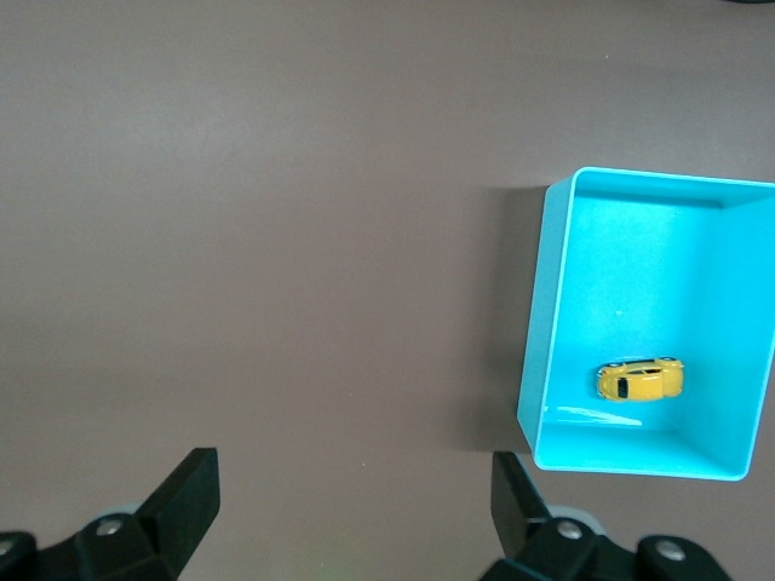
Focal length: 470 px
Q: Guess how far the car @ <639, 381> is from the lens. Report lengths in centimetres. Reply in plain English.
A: The distance between the lens and the car @ <639, 381> is 56.4 centimetres.
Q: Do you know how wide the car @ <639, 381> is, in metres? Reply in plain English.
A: From the image, the width of the car @ <639, 381> is estimated at 0.048 metres.
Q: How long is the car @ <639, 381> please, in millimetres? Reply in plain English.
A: The longest visible dimension of the car @ <639, 381> is 104 millimetres.
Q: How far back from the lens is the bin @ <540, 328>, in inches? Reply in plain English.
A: The distance between the lens and the bin @ <540, 328> is 20.9 inches.
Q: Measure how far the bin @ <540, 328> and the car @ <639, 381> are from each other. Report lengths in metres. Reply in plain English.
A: The direct distance between the bin @ <540, 328> and the car @ <639, 381> works out to 0.152 metres.
